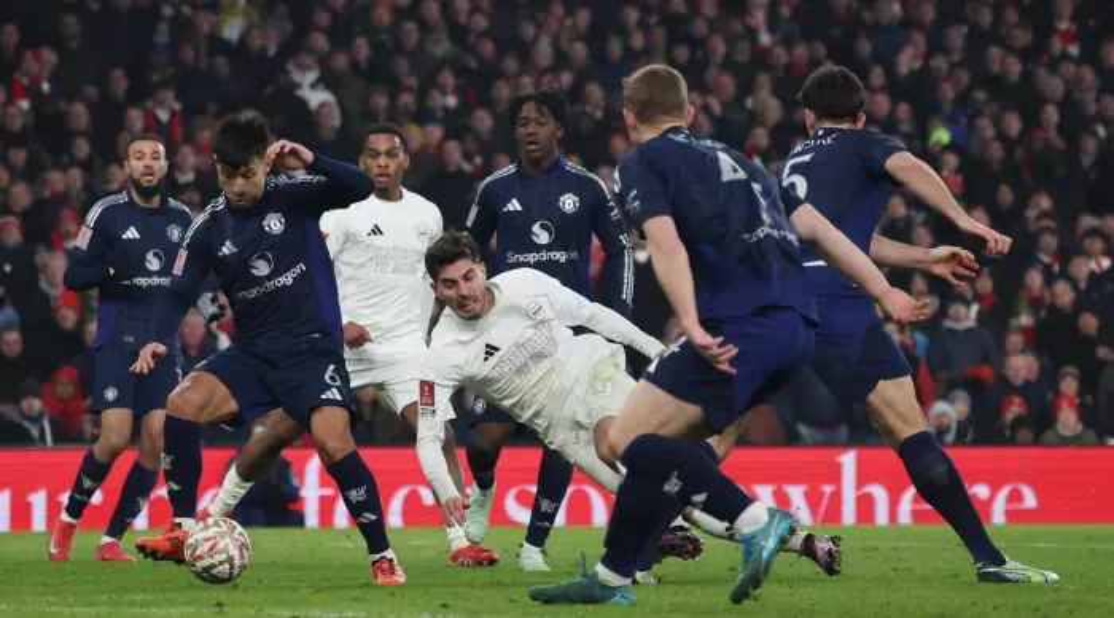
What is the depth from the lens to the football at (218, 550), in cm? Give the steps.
Edge pixels: (184, 550), (252, 550)
Physical size across the line of sight ≈ 29.5 cm
Size in pixels = 252 - 184 = 68 px
Focal length ≈ 3700 px
Distance from the camera = focal length * physical size / size in pixels = 3700 * 29.5 / 68 = 1605.1 cm
